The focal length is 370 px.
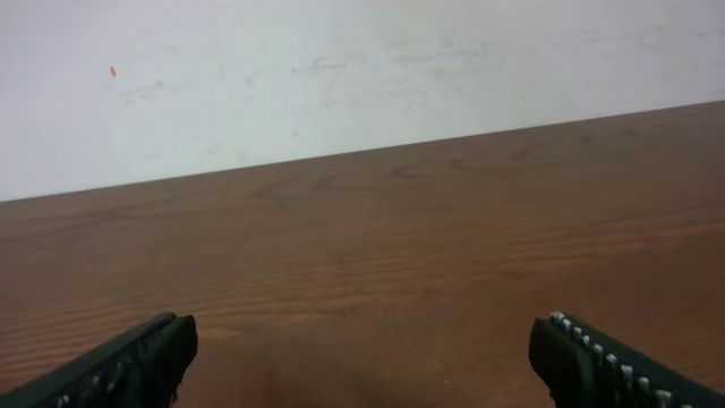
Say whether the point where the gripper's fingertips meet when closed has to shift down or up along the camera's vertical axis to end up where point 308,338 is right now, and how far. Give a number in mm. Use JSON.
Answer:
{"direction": "down", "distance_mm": 76}

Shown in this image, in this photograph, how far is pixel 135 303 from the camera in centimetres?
35.0

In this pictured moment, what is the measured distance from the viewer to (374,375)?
0.271 meters

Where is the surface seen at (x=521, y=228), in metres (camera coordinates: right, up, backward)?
(0.176, -0.027, -0.414)

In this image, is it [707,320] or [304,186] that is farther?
[304,186]

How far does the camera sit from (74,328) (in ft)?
1.072

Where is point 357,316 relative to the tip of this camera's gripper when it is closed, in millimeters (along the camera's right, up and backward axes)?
(-6, -64, -224)

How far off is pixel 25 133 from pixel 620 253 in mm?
773

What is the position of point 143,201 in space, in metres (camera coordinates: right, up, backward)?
(-0.321, 0.005, -0.528)

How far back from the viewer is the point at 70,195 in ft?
1.832

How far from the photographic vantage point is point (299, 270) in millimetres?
376

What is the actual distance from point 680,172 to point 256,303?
57.3 cm

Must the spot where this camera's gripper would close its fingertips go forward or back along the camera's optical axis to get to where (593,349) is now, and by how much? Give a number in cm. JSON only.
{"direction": "back", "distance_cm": 2.0}

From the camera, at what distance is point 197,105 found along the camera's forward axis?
0.548m

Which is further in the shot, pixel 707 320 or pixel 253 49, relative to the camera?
pixel 253 49

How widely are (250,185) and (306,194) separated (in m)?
0.097

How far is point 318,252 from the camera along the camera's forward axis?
0.400m

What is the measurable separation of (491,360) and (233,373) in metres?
0.195

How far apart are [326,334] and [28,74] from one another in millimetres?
540

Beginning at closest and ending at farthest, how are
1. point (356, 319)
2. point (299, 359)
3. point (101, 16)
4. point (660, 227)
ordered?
point (299, 359), point (356, 319), point (660, 227), point (101, 16)

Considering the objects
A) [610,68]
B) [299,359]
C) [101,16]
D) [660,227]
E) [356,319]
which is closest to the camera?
[299,359]

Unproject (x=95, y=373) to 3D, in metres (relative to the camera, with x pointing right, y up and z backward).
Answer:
(-0.047, -0.030, -0.064)

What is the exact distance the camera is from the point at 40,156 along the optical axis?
538mm

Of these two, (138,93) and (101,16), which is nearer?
(101,16)

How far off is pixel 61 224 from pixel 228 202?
8.62 inches

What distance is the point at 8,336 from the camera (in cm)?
32.4

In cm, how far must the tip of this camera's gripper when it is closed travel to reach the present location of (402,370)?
20.1
